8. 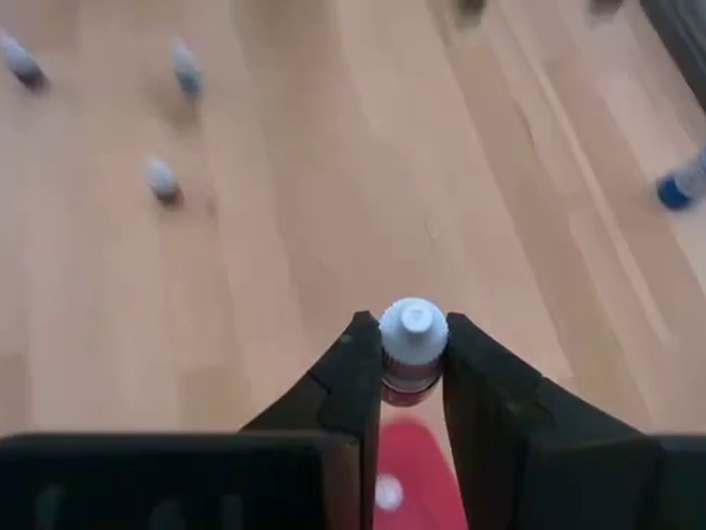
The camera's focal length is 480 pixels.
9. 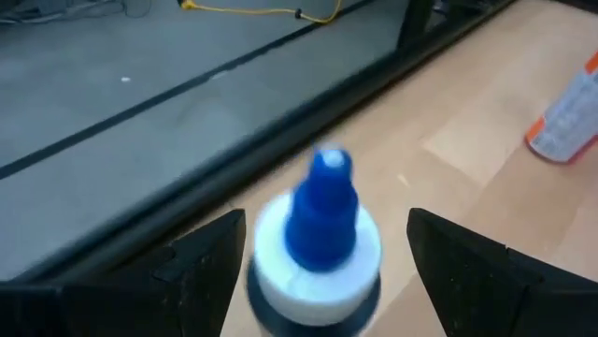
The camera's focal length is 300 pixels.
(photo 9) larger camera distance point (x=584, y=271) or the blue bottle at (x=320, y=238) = point (x=584, y=271)
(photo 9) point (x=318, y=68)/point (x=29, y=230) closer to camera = point (x=29, y=230)
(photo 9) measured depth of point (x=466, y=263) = 7 centimetres
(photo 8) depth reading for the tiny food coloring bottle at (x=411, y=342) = 9 centimetres
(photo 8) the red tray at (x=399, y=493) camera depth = 28 centimetres
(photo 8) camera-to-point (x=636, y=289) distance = 38 centimetres
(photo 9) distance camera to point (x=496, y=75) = 27 centimetres
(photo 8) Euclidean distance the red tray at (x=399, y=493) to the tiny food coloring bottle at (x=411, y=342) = 23 centimetres
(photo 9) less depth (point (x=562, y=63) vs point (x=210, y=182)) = point (x=210, y=182)
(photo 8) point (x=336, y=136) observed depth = 42 centimetres
